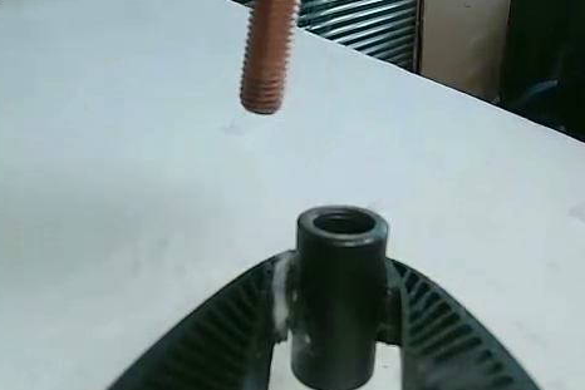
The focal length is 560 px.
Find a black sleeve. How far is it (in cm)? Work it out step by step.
Location: (339, 297)
Opposite edges: (286, 290), (386, 307)
Apparent size = √((386 − 286)² + (307 − 290)²) = 101 px
True size ≈ 2.3 cm
Distance = focal length × true size ÷ apparent size = 560 × 2.3 ÷ 101 = 12.8 cm
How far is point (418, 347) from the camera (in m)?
0.10
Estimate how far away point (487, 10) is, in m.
1.48
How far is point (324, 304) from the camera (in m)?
0.12
